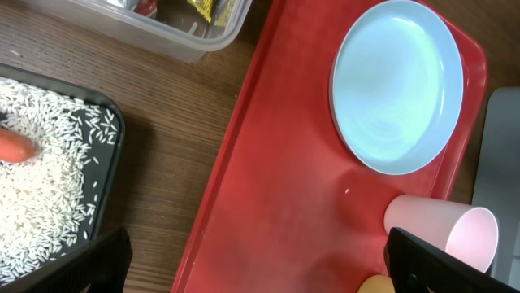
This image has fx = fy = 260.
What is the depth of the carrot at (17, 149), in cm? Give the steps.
Physical size ≈ 1.9 cm
Edges: (17, 134), (17, 162)
Apparent size = 162 - 134 = 28 px
Distance from the camera = focal length * physical size / apparent size = 260 * 1.9 / 28 = 17.6 cm
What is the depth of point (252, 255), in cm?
26.4
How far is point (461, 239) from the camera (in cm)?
24.2
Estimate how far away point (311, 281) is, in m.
0.291
